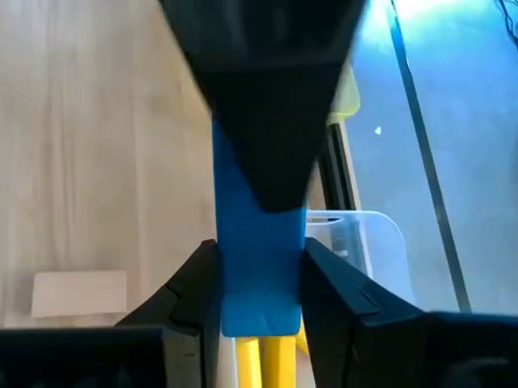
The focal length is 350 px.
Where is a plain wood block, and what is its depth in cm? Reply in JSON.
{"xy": [84, 292], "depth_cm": 24.3}
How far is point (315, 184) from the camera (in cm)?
36.1
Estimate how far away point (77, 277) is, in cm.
24.4
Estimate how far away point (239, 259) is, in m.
0.093
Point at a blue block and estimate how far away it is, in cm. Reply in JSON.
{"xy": [260, 236], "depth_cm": 9.2}
